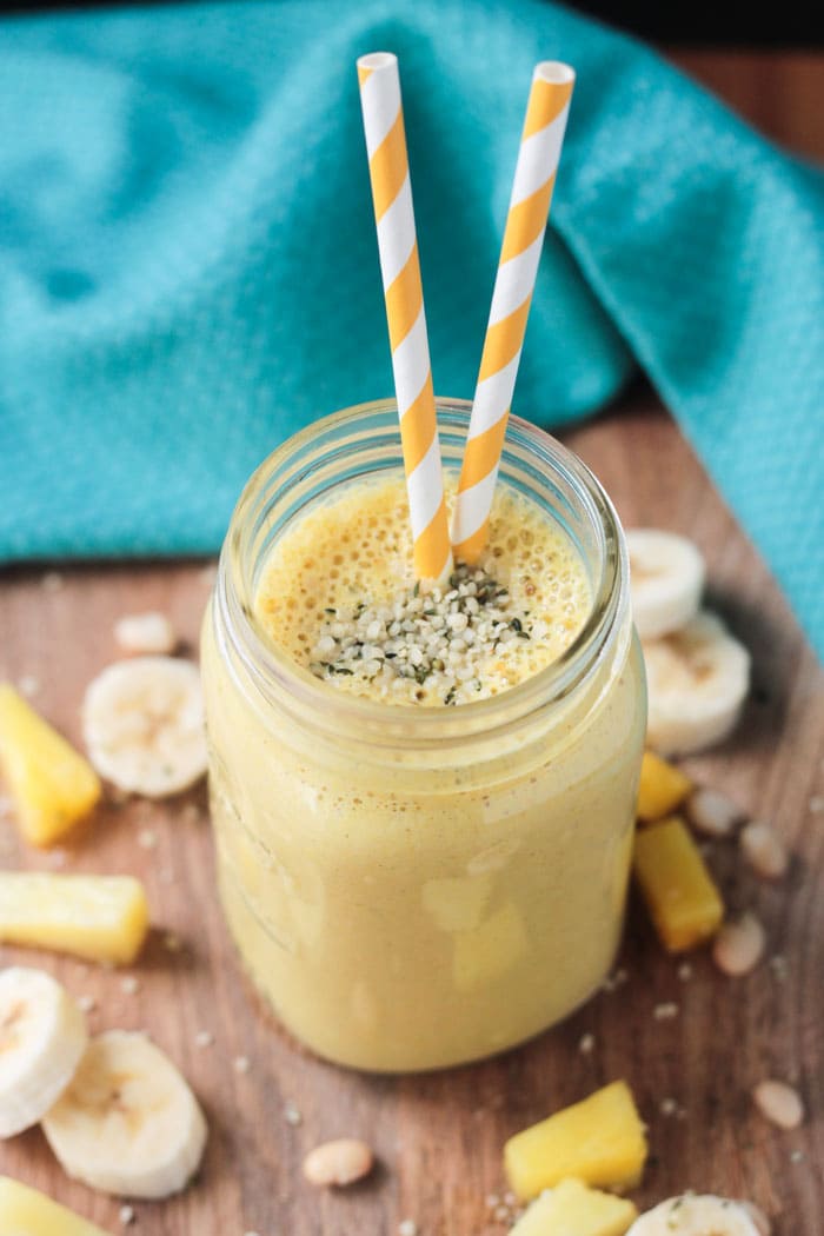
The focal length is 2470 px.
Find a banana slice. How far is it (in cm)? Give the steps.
Pixel: (127, 1120)
Endpoints: (95, 1037), (157, 1196)
Size in pixels = √((157 - 95)² + (1196 - 1037)²) = 171 px
Actual size ≈ 3.3 cm
Depth = focal length · actual size / size in pixels = 2470 · 3.3 / 171 = 47.7 cm
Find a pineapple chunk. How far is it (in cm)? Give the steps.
Pixel: (580, 1144)
Endpoints: (506, 1171), (642, 1123)
Size in pixels = √((642 - 506)² + (1171 - 1123)²) = 144 px
Actual size ≈ 2.8 cm
Depth = focal length · actual size / size in pixels = 2470 · 2.8 / 144 = 48.0 cm
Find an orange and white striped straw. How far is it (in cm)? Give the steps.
Pixel: (405, 312)
Endpoints: (376, 52), (434, 578)
Size in pixels = √((434 - 376)² + (578 - 52)²) = 529 px
Actual size ≈ 8.8 cm
Depth = focal length · actual size / size in pixels = 2470 · 8.8 / 529 = 41.1 cm
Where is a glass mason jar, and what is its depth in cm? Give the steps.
Pixel: (420, 799)
Endpoints: (391, 404), (430, 1067)
Size in pixels = √((430 - 391)² + (1067 - 404)²) = 664 px
Actual size ≈ 11.9 cm
Depth = focal length · actual size / size in pixels = 2470 · 11.9 / 664 = 44.3 cm
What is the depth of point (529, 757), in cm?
42.2
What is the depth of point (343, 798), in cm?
42.7
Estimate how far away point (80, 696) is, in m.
0.552
